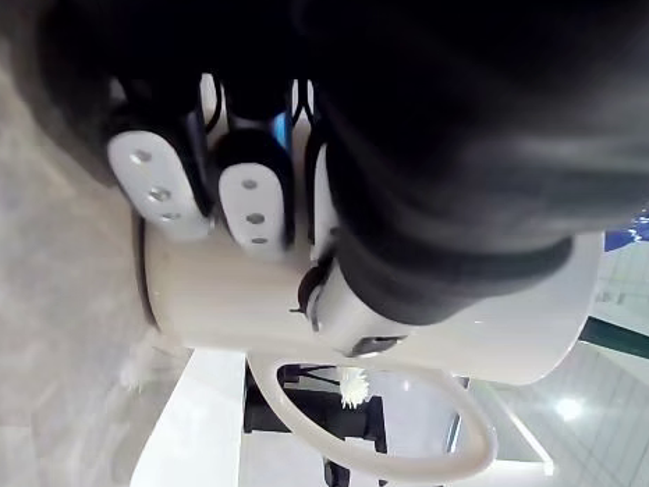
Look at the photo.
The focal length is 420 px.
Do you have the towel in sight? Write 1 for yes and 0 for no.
0
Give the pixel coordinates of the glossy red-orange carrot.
There isn't a glossy red-orange carrot in this view.
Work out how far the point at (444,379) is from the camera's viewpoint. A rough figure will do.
153mm
